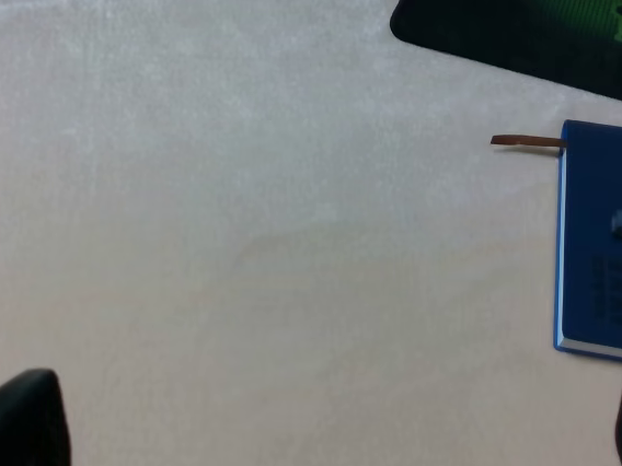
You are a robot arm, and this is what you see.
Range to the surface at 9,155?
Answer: 435 mm
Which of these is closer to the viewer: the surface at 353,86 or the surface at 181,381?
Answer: The surface at 181,381
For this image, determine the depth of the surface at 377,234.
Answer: 398 mm
